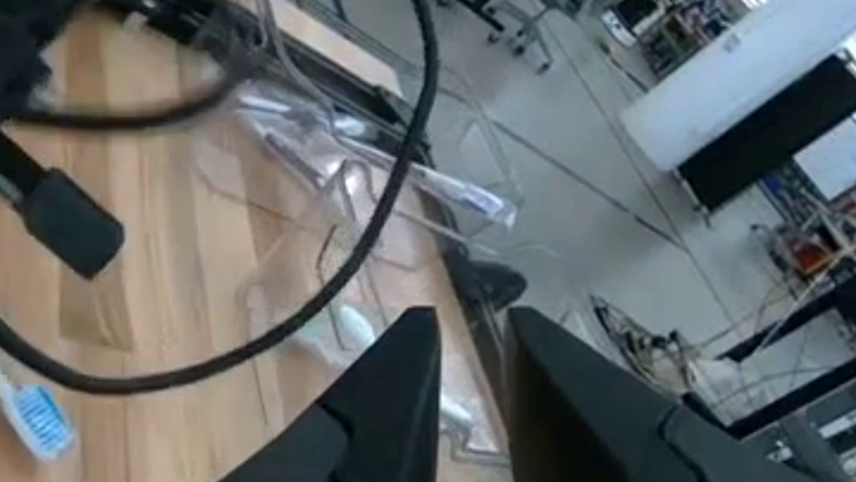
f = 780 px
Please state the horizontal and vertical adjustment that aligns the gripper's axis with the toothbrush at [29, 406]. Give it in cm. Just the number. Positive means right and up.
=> [-15.9, -13.0]
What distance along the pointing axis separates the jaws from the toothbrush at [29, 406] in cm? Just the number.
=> 16.7
